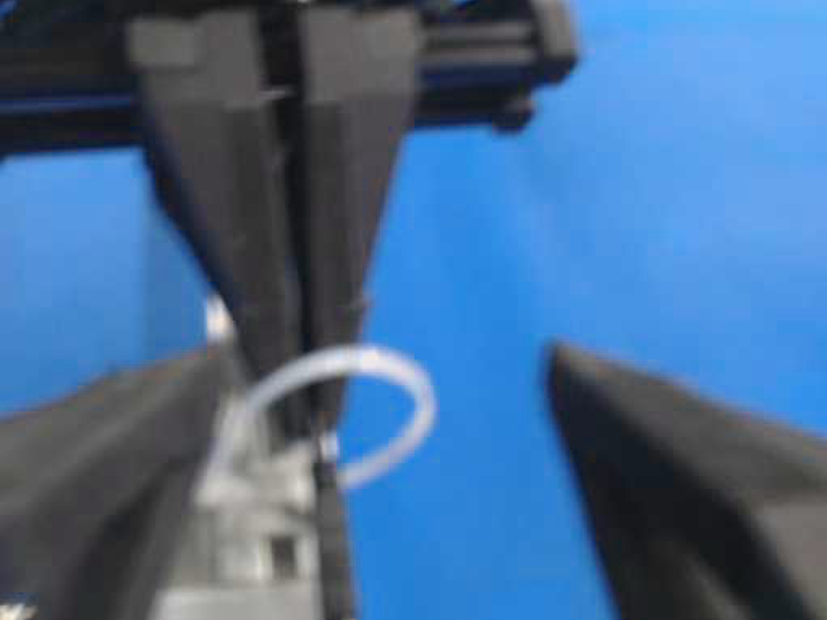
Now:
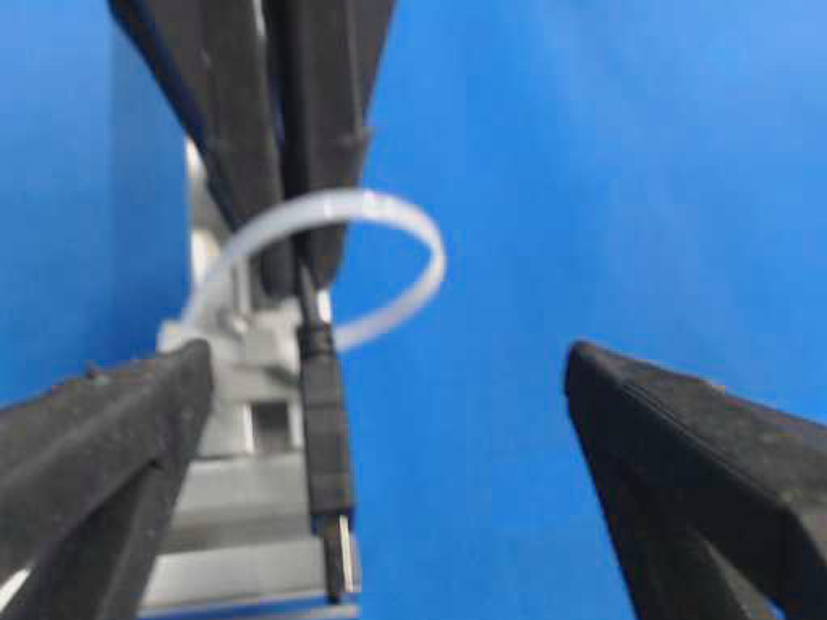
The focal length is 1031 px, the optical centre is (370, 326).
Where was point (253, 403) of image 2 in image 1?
[268, 536]
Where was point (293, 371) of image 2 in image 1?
[305, 505]
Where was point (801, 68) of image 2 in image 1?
[747, 248]
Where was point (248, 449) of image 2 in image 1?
[263, 577]
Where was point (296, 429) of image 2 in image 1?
[306, 559]
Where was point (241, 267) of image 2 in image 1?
[261, 417]
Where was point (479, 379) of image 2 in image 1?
[467, 520]
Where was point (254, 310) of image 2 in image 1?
[271, 454]
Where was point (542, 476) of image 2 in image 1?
[525, 607]
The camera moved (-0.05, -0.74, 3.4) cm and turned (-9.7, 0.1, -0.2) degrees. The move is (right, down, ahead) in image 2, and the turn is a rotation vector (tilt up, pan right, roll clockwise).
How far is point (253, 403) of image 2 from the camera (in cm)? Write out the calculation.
Match in image 1: (268, 536)
Lens distortion: small
Without the rotation = (268, 536) rotated by (9.7, -0.1, 0.2) degrees = (268, 358)
Shift in y = 358 - 403 = -45 px
Pixels from centre = 358 - 326 = 32 px
Depth = (focal length * move down - pixels from centre * move ahead) / shift = (1031 * (-0.74) - 32 * 3.4) / (-45) = (-762.94 - 108.8) / (-45) = -871.74 / (-45) = 19.4 cm
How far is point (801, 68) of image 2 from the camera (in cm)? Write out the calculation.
Match in image 1: (747, 248)
Lens distortion: small
Without the rotation = (747, 248) rotated by (9.7, -0.1, 0.2) degrees = (756, 70)
Shift in x = 756 - 801 = -45 px
Pixels from centre = 756 - 370 = 386 px
Depth = (focal length * move right - pixels from centre * move ahead) / shift = (1031 * (-0.05) - 386 * 3.4) / (-45) = (-51.55 - 1312.4) / (-45) = -1363.95 / (-45) = 30.3 cm
